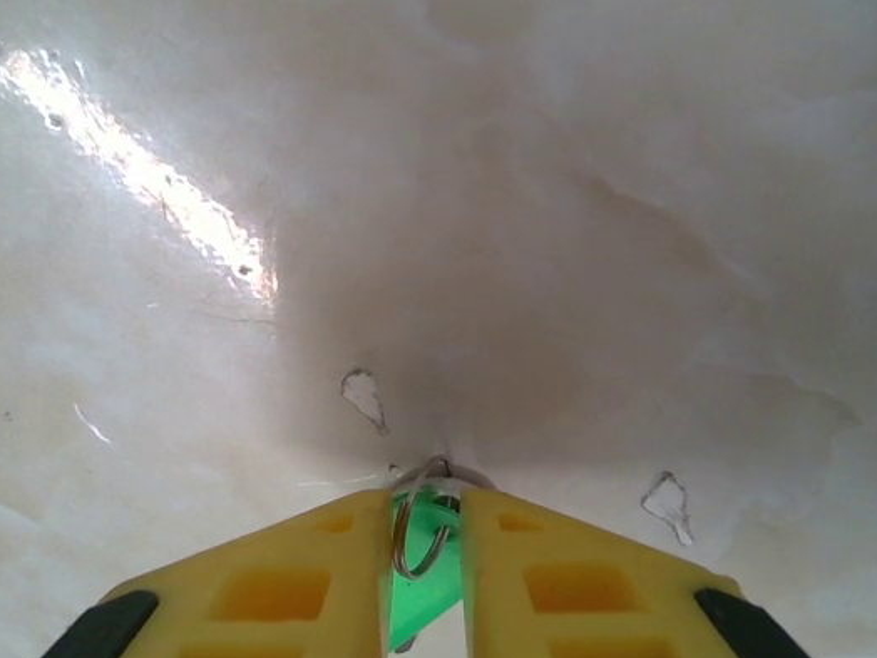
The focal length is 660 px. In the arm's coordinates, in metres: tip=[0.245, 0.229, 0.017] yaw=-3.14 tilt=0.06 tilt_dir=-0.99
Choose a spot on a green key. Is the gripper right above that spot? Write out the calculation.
Green key: at (424, 550)
Where the gripper would land: (429, 479)
Offset right in the picture ≈ 0.000 m
Offset up in the picture ≈ -0.014 m
Picture right, in the arm's axes = (cos(yaw), sin(yaw)) = (cos(-3.14), sin(-3.14)) = (-1.000, -0.002)
Picture up, in the arm's axes = (-sin(yaw), cos(yaw)) = (0.002, -1.000)
Move = offset right × picture right + offset up × picture up = 0.000 × (-1.000, -0.002) + (-0.014) × (0.002, -1.000) = (0.000, 0.014) m
New position = tip + move = (0.245, 0.229) + (0.000, 0.014) = (0.245, 0.243) m
Distance to move = √(0.000² + 0.014²) = 0.014 m
Lined up (within 0.02 m)? 0.014 < 0.02, so yes
